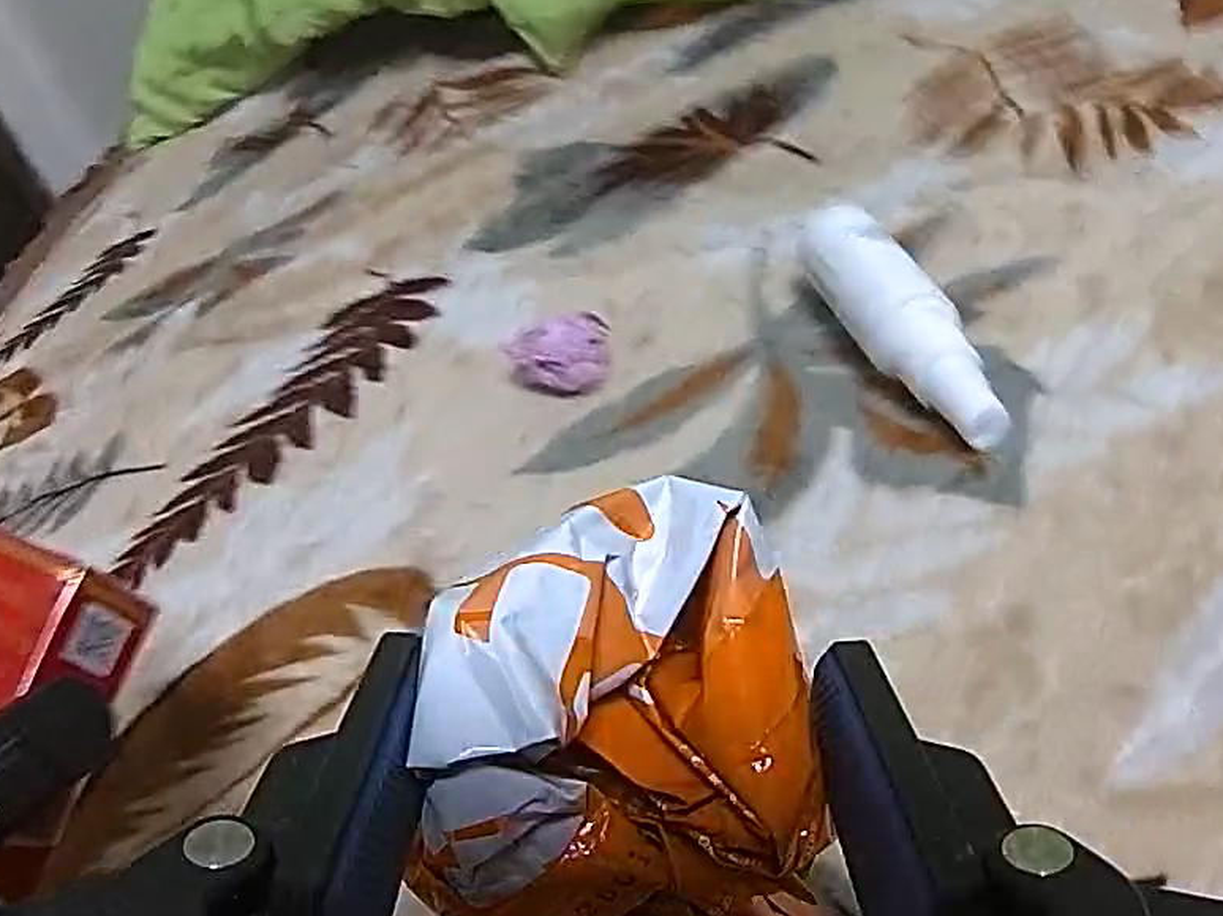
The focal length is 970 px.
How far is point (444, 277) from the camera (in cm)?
41.1
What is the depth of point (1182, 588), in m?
0.191
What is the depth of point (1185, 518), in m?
0.204
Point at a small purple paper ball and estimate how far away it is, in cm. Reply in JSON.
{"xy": [558, 352], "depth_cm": 32.7}
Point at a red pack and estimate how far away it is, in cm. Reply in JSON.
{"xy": [5, 626], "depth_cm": 16.3}
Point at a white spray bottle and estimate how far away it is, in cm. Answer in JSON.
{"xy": [898, 318], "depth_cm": 26.8}
